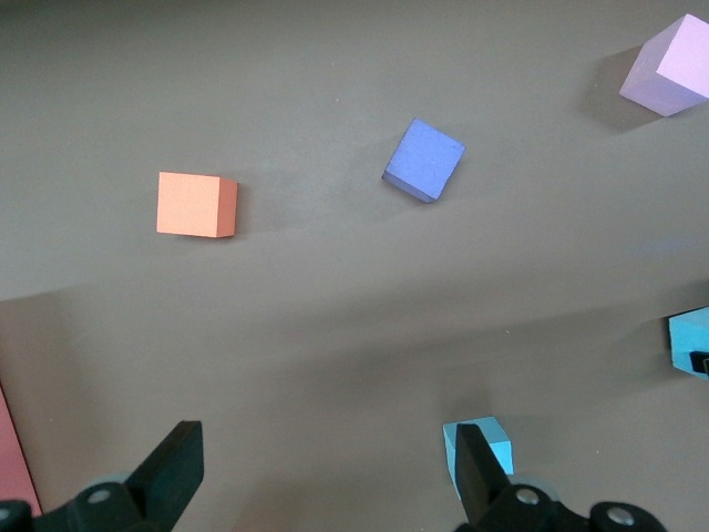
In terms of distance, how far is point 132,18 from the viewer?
0.462 meters

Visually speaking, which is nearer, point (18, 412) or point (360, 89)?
point (360, 89)

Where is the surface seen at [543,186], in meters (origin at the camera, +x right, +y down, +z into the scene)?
(0.208, -0.094, 0.480)

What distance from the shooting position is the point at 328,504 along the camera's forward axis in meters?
0.516

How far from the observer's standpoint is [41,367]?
0.498 metres

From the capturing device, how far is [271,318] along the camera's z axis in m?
0.493

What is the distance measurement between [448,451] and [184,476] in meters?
0.420

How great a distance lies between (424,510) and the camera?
20.38 inches

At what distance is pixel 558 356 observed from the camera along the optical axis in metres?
0.499

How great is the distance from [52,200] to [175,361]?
0.749ft

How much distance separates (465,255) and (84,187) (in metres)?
0.436

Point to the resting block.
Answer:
[502, 451]

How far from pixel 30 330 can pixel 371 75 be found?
19.14 inches

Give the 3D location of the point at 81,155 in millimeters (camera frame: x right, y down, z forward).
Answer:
(-308, -128, 474)

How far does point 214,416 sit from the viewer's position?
0.505 meters

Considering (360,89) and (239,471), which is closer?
(360,89)

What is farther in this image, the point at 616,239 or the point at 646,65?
the point at 616,239

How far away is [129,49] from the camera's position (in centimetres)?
46.4
